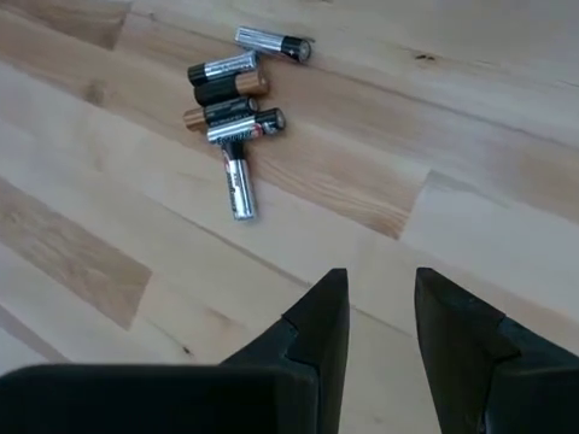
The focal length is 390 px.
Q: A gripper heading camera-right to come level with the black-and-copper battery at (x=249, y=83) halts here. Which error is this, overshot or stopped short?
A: overshot
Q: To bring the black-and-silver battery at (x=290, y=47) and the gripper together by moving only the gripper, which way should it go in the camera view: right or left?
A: left
